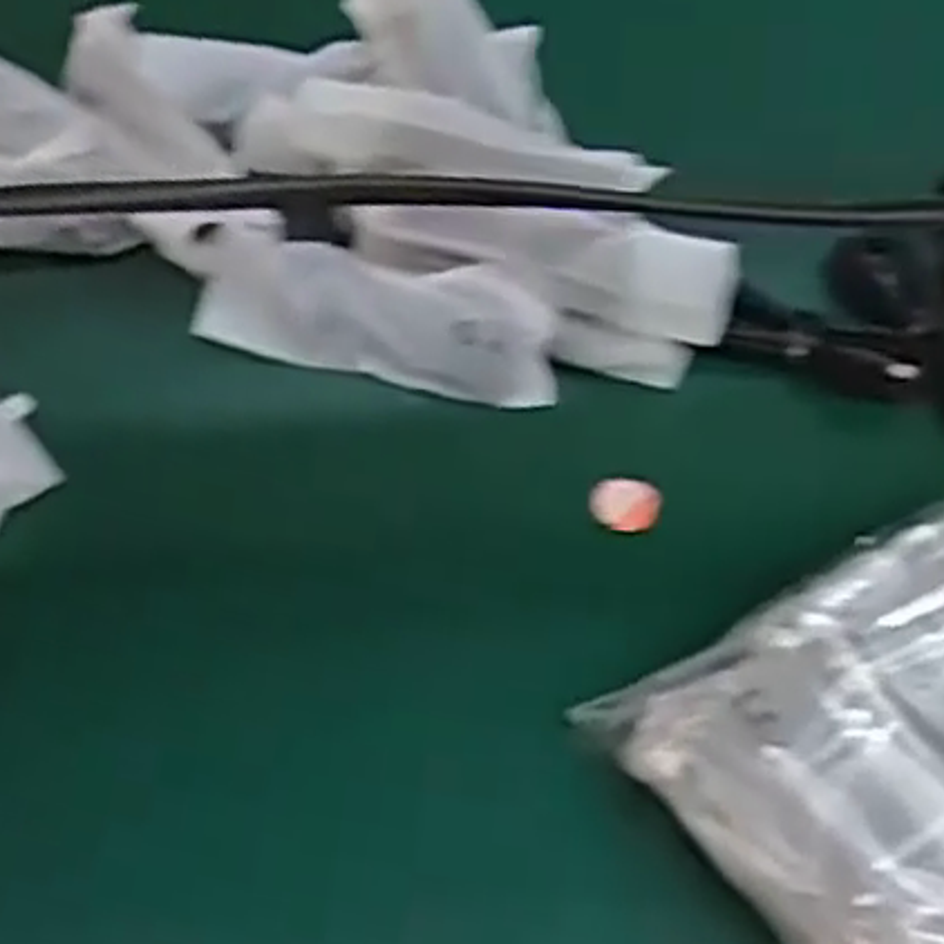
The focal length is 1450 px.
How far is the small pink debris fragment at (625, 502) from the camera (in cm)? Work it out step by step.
Opposite edges: (588, 505), (662, 505)
Real size ≈ 3.1 cm
Size in the image = 662 − 588 = 74 px
Depth = focal length × real size / size in the image = 1450 × 3.1 / 74 = 60.7 cm
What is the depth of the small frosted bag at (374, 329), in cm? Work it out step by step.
Opposite edges: (203, 283), (549, 345)
Real size ≈ 15.0 cm
Size in the image = √((549 − 203)² + (345 − 283)²) = 352 px
Depth = focal length × real size / size in the image = 1450 × 15.0 / 352 = 61.8 cm
